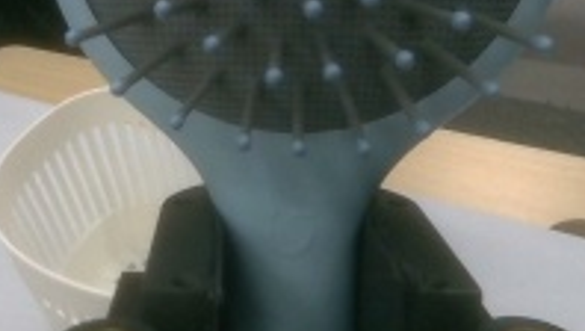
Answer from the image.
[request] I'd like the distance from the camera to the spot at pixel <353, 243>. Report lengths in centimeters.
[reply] The camera is 9.2 centimeters from the spot at pixel <353, 243>.
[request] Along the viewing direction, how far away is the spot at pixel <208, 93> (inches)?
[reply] 3.3 inches.
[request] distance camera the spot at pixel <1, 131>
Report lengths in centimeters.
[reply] That's 47.7 centimeters.
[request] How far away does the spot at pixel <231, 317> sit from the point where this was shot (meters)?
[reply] It's roughly 0.091 meters from the lens.
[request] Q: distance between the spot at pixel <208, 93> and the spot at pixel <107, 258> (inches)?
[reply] approx 10.8 inches
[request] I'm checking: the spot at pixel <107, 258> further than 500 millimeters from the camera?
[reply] no
